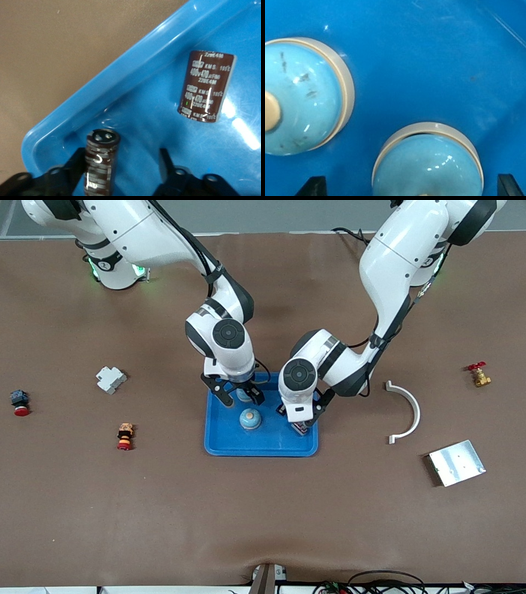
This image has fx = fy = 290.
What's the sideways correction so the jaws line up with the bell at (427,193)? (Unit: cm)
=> right: 0.9
